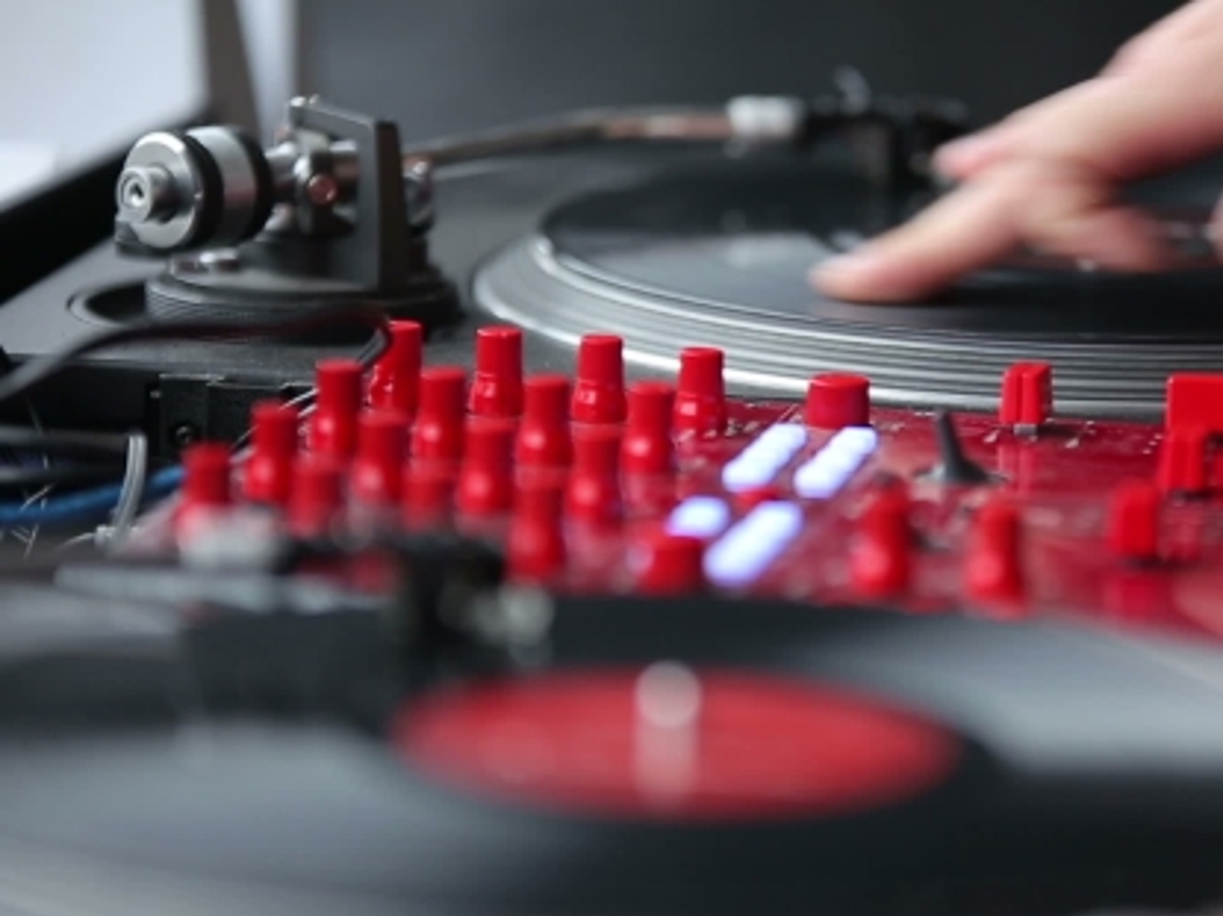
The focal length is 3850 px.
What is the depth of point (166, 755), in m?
0.690
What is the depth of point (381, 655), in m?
0.725
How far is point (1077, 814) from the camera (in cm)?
68.0
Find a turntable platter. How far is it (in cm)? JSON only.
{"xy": [1068, 319], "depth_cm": 103.5}
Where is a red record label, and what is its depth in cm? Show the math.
Location: (673, 743)
Edge pixels: (396, 731), (956, 755)
Size in the image = √((956 − 396)² + (755 − 731)²) = 561 px
True size ≈ 10.3 cm
Distance from the camera = focal length × true size / size in the image = 3850 × 10.3 / 561 = 70.7 cm
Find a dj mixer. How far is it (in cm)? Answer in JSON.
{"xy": [929, 499], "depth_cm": 87.5}
